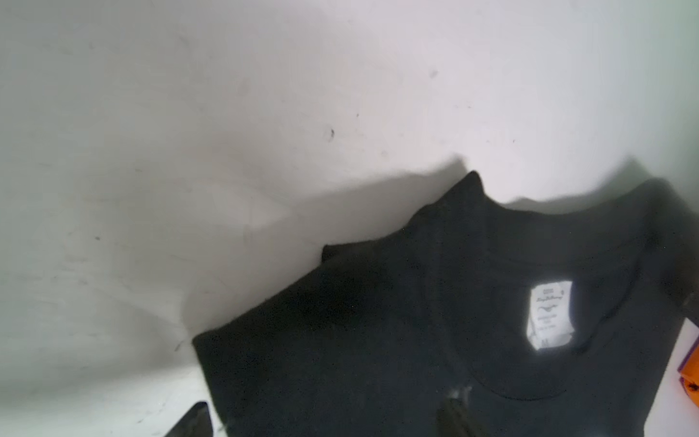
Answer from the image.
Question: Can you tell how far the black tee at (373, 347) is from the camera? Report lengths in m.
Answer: roughly 0.125 metres

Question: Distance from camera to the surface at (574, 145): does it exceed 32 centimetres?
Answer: no

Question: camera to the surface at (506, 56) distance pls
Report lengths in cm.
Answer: roughly 13.4 centimetres

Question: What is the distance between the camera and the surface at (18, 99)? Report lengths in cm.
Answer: roughly 7.2 centimetres

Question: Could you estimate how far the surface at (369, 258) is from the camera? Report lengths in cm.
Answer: roughly 11.9 centimetres

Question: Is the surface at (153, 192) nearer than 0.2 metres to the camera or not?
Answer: yes

